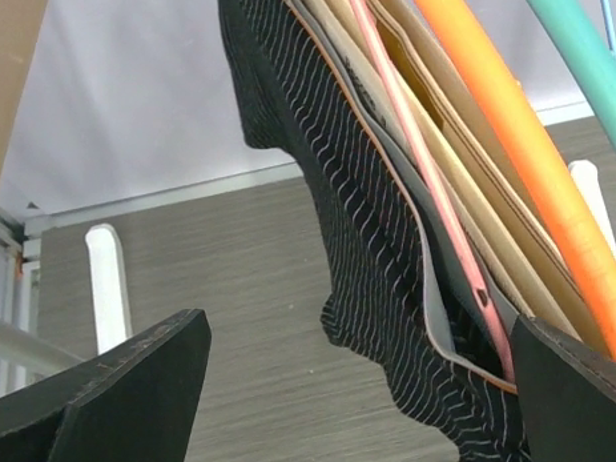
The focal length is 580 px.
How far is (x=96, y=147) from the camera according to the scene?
0.629 m

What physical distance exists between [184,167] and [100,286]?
0.160m

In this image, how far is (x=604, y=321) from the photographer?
4.52 inches

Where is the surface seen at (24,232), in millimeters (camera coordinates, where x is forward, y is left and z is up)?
(715, 333, -3)

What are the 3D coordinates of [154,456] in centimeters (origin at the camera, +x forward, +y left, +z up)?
(11.5, 3.0, -4.5)

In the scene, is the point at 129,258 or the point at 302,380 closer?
the point at 302,380

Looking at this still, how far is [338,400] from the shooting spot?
0.545 meters

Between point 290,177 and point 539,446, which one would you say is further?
point 290,177

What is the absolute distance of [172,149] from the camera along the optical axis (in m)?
0.649

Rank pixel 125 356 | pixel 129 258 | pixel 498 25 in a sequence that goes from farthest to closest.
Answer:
pixel 129 258 → pixel 498 25 → pixel 125 356

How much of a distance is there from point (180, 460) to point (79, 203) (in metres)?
0.627

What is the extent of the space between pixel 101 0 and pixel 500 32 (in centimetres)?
36.7

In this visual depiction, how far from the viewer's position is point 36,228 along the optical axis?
2.318 feet

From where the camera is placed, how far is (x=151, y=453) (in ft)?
0.371

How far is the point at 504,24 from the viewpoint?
0.559 m

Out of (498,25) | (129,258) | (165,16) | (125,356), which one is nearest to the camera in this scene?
(125,356)

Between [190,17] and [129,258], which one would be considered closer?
[190,17]

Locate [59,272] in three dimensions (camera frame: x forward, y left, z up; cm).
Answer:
(66.9, 27.6, -4.7)

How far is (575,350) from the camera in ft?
0.354

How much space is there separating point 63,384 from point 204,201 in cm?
59.0

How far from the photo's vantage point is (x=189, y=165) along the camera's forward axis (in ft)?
2.214

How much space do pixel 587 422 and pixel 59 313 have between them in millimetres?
635

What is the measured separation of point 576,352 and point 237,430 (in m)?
0.486
